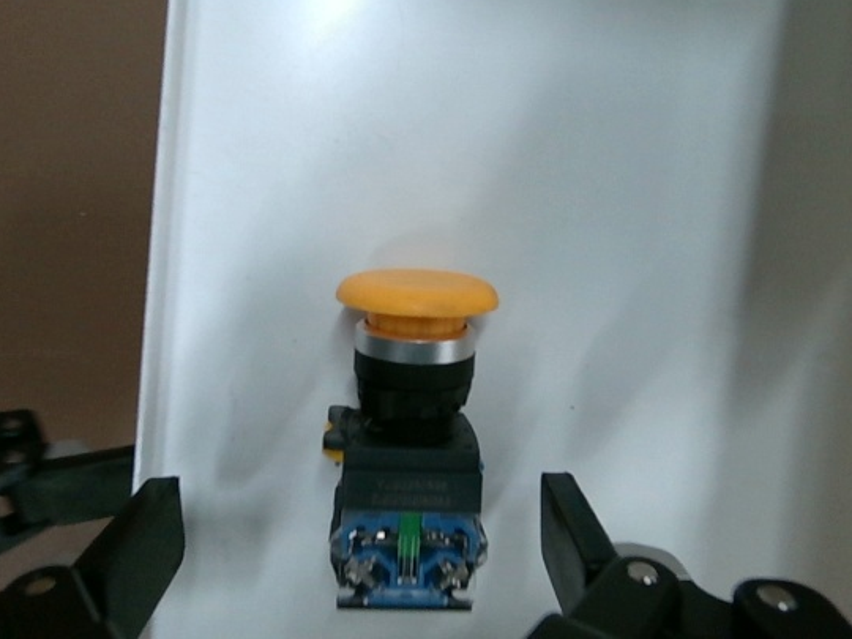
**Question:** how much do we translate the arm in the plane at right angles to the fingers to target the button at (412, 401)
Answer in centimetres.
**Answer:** Right: 1.4cm and up: 2.6cm.

